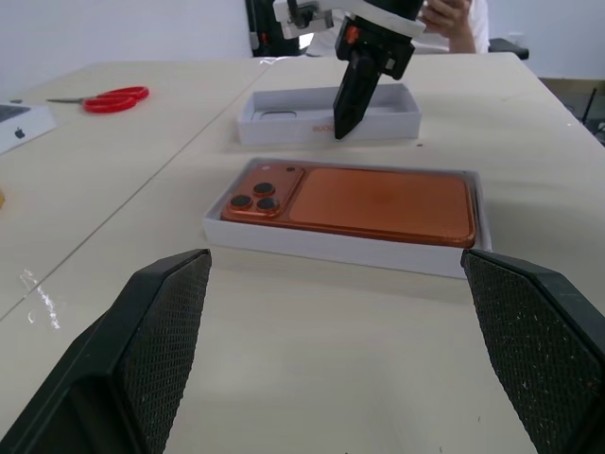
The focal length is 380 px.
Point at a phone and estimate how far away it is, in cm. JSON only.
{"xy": [391, 205], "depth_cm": 23.7}
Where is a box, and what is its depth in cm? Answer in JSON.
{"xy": [440, 260], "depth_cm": 21.3}
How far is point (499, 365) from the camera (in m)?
0.084
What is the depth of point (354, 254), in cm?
22.8
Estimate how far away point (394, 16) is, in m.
0.285
